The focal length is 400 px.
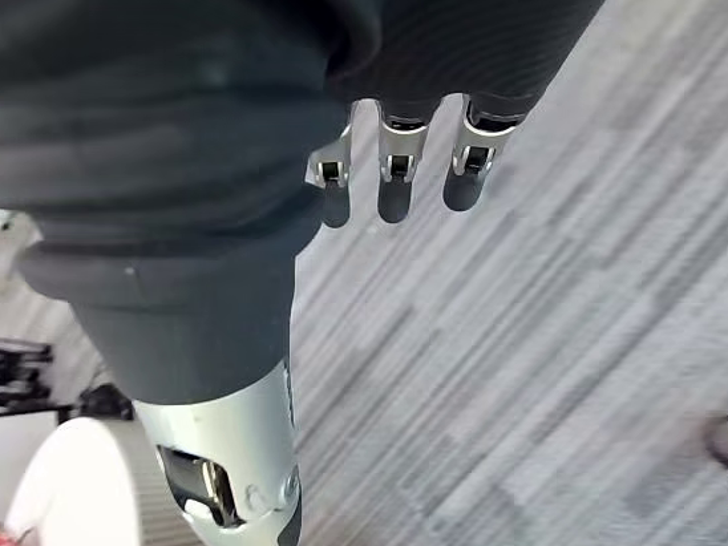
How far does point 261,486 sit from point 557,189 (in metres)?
0.674

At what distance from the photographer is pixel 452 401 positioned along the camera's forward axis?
2.076 ft

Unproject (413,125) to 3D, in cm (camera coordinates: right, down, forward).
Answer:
(1.6, -4.9, 14.1)

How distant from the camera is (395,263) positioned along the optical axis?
30.45 inches

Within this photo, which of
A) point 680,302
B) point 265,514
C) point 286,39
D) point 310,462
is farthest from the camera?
point 310,462

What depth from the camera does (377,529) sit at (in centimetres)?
62.5

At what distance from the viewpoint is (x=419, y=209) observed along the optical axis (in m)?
0.784

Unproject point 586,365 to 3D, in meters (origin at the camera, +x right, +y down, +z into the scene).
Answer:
(0.295, 0.125, 0.554)

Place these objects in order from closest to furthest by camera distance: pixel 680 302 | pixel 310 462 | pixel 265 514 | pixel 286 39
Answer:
pixel 286 39, pixel 265 514, pixel 680 302, pixel 310 462

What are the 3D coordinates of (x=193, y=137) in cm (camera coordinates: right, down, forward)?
(-2.0, -1.5, 4.6)

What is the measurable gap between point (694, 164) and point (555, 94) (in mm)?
231

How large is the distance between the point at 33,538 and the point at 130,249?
122.1cm

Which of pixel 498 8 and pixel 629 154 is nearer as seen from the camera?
pixel 498 8

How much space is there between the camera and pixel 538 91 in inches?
3.47

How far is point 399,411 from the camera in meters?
0.675

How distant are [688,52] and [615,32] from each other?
0.112m

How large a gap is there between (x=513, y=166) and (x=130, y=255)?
2.374 ft

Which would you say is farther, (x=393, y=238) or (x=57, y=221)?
(x=393, y=238)

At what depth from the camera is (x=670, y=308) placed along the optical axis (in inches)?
20.79

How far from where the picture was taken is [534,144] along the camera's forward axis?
2.261ft

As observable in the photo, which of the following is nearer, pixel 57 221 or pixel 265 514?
pixel 57 221

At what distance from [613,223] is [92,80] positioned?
662 mm

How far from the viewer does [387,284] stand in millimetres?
769
